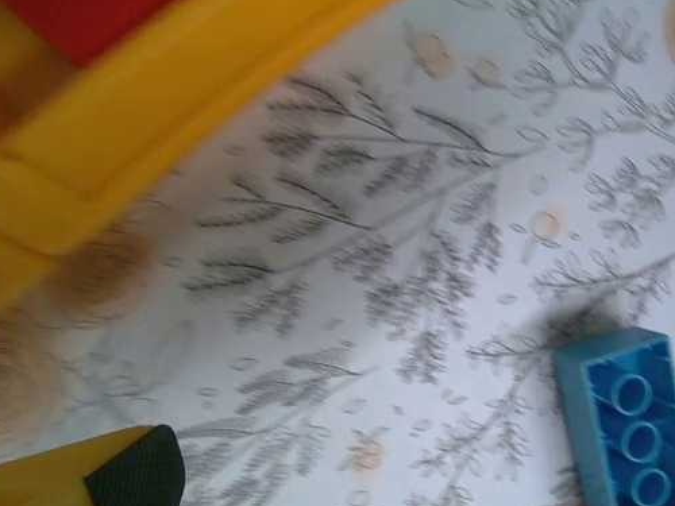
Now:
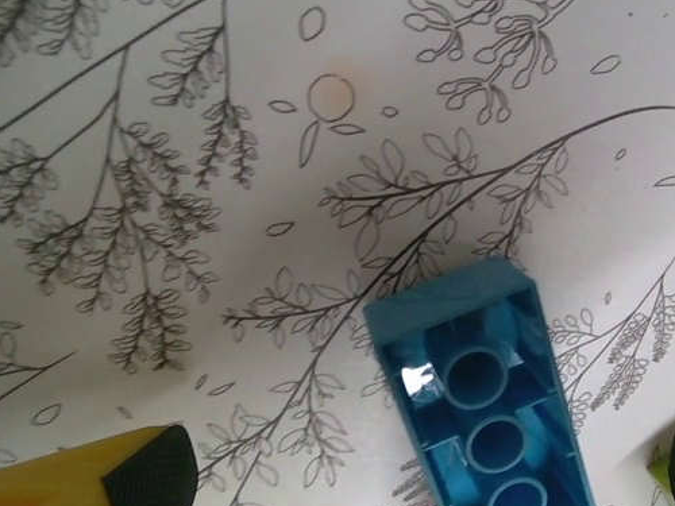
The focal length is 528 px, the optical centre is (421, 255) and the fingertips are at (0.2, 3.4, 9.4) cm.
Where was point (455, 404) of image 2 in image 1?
[619, 410]
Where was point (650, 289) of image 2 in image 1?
out of view
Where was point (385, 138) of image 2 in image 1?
[570, 251]
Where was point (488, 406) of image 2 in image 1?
[639, 415]
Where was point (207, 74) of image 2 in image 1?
[483, 208]
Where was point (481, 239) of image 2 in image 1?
[619, 317]
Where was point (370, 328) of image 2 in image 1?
[554, 366]
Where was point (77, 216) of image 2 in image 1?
[400, 281]
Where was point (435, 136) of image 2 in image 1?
[597, 252]
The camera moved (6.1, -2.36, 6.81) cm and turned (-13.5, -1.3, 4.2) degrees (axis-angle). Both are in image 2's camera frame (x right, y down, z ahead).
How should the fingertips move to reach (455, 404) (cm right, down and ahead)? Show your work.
In image 1: (619, 410)
Lens distortion: small
Without the rotation = (619, 410) rotated by (13.5, 1.3, -4.2) degrees = (631, 268)
Shift in x = 631 - 455 = 176 px
Pixels from centre = 631 - 421 = 210 px
Depth = (focal length · move right - pixels from centre · move ahead) / shift = (528 · 6.1 - 210 · 6.81) / 176 = (3220.8 - 1430.1) / 176 = 1790.7 / 176 = 10.2 cm
Right of the camera = (x - centre x) · depth / focal length = (455 - 421) · 10.2 / 528 = 0.7 cm
Down from the camera = (y - centre y) · depth / focal length = (404 - 255) · 10.2 / 528 = 2.9 cm
From the fingertips = (right, down, depth) - fingertips = (0.7, 2.9, 10.2) - (0.2, 3.4, 9.4) = (0.5, -0.5, 0.8) cm
Between the fingers? maybe
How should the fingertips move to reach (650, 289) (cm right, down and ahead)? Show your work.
In image 1: out of view, so can't triangulate
Estimated depth ≈ 12.9 cm
Right of the camera = (x - centre x) · depth / focal length = (650 - 421) · 12.9 / 528 = 5.6 cm
Down from the camera = (y - centre y) · depth / focal length = (289 - 255) · 12.9 / 528 = 0.8 cm
From the fingertips = (right, down, depth) - fingertips = (5.6, 0.8, 12.9) - (0.2, 3.4, 9.4) = (5.4, -2.6, 3.5) cm
Between the fingers? no
